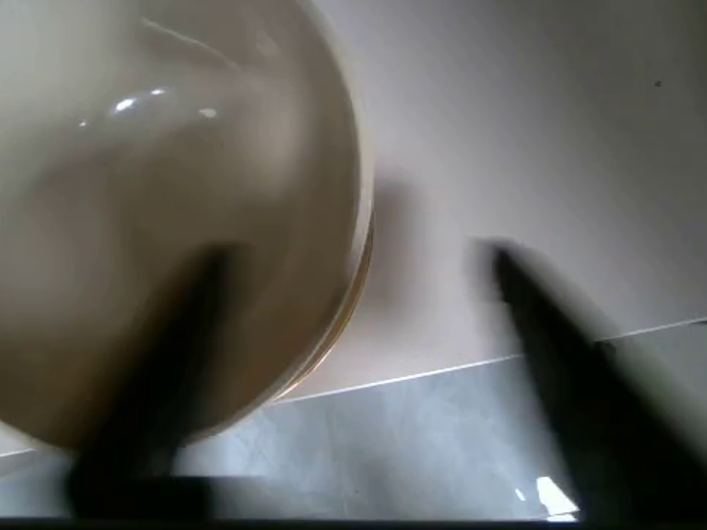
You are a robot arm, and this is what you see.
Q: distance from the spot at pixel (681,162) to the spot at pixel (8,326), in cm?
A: 23.5
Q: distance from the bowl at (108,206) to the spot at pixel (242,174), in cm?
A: 5.0
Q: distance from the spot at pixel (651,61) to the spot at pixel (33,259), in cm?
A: 22.5
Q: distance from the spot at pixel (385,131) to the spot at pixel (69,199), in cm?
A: 11.9
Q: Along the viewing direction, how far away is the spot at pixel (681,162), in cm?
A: 17.5
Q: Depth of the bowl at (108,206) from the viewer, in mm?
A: 162
